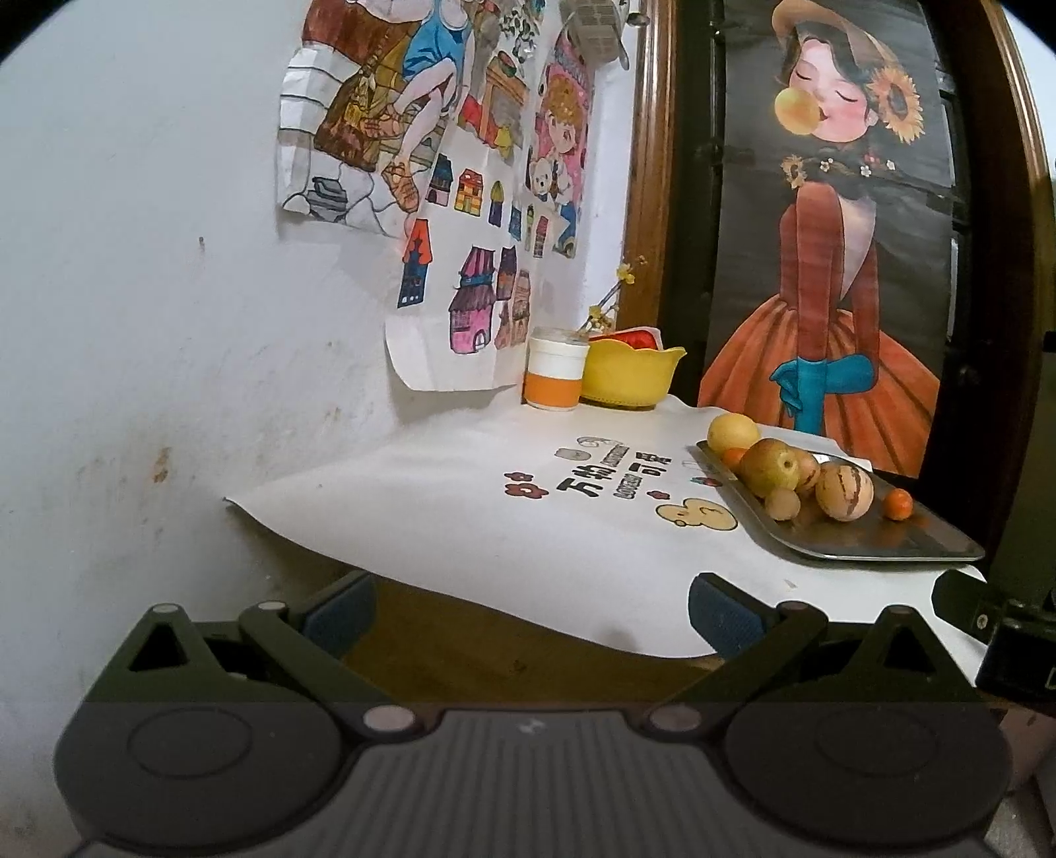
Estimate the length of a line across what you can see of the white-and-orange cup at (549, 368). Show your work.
Physical size ~ 7.7 cm
Endpoints: (527, 366), (582, 373)
Size in the image = sqrt((582 - 527)**2 + (373 - 366)**2) = 55 px
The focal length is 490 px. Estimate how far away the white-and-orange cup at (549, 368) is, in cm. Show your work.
Depth = focal length * physical size / size in the image = 490 * 7.7 / 55 = 68.6 cm
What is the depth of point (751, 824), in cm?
3.7
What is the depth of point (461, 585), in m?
0.216
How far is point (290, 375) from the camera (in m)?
0.299
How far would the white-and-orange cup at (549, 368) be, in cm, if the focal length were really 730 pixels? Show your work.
Depth = focal length * physical size / size in the image = 730 * 7.7 / 55 = 102.2 cm
